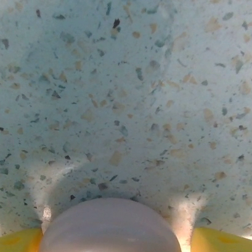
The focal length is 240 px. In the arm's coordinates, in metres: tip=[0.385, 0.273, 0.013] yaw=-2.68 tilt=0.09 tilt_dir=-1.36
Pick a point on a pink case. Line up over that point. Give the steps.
Pink case: at (110, 247)
Going straight down, the gripper lands at: (117, 239)
Error right in the image ≈ -0.003 m
Error up in the image ≈ 0.013 m (measured in the arm's xy plane; from this camera angle, the point appears below the landing spot)
Image right, in the arm's axes = (cos(yaw), sin(yaw)) = (cos(-2.68), sin(-2.68)) = (-0.895, -0.445)
Image up, in the arm's axes = (-sin(yaw), cos(yaw)) = (0.445, -0.895)
Move = error right × image right + error up × image up = -0.003 × (-0.895, -0.445) + 0.013 × (0.445, -0.895) = (0.008, -0.010) m
Goal = tip + move = (0.385, 0.273) + (0.008, -0.010) = (0.393, 0.263) m
Length of the move = √(0.008² + (-0.010)²) = 0.013 m
Already lined up (within 0.02 m)? 0.013 < 0.02, so yes
